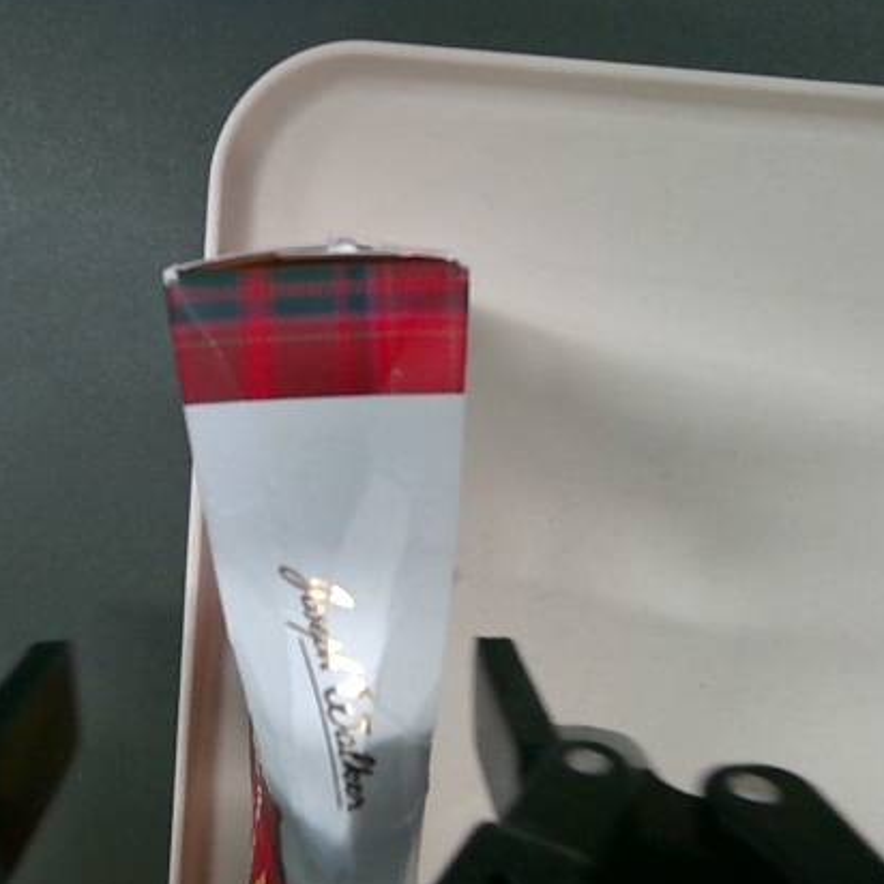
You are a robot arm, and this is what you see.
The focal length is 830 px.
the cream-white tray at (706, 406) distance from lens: 21.2 cm
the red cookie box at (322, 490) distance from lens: 10.9 cm
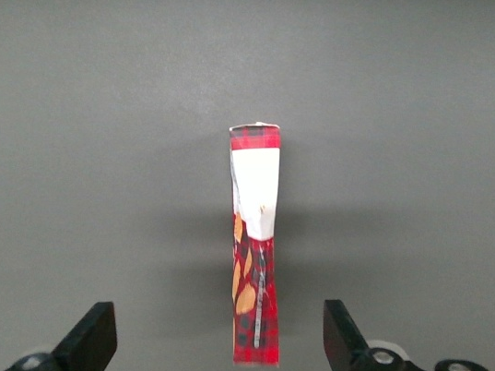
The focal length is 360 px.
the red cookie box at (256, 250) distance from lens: 30.2 cm
